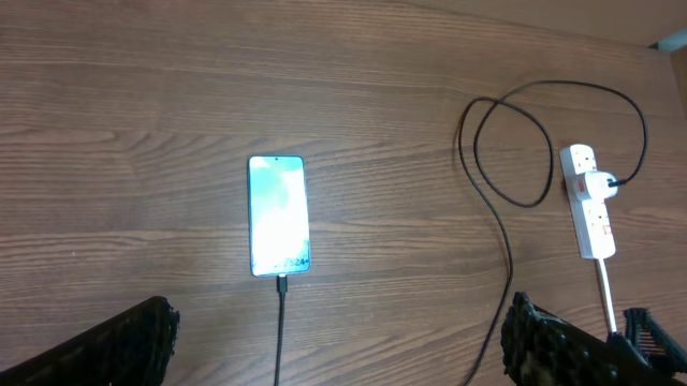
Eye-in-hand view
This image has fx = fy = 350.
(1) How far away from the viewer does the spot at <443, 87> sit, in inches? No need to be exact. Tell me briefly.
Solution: In this image, the depth of the spot at <443, 87> is roughly 24 in.
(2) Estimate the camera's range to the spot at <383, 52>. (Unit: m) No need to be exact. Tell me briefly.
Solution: From the lens, the spot at <383, 52> is about 0.57 m away.
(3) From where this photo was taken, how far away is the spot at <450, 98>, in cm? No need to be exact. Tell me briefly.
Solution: The spot at <450, 98> has a depth from the camera of 60 cm.
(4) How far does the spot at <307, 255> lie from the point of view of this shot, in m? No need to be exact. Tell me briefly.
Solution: The spot at <307, 255> is at a depth of 0.46 m.
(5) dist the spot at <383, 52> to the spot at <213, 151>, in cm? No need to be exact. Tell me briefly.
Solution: As the crow flies, the spot at <383, 52> to the spot at <213, 151> is 32 cm.
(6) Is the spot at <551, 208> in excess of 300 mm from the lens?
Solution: Yes
